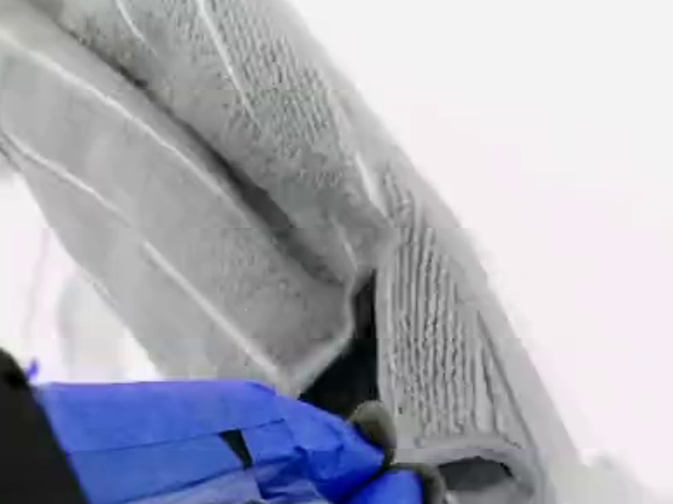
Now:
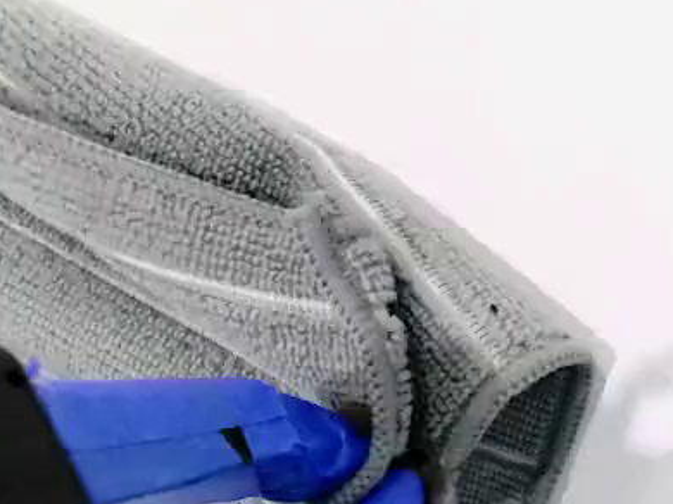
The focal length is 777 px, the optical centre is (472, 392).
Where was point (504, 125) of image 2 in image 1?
out of view
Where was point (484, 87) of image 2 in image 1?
out of view
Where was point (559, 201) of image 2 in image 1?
out of view
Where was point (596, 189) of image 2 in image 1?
out of view
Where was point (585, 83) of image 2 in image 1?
out of view
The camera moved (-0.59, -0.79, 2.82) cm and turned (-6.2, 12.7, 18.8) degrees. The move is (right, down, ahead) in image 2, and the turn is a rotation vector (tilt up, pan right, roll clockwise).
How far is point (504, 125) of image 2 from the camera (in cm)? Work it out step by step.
Same point in image 1: out of view, so can't triangulate
Estimated depth ≈ 13.9 cm
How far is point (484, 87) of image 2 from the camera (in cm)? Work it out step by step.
Same point in image 1: out of view, so can't triangulate
Estimated depth ≈ 13.8 cm
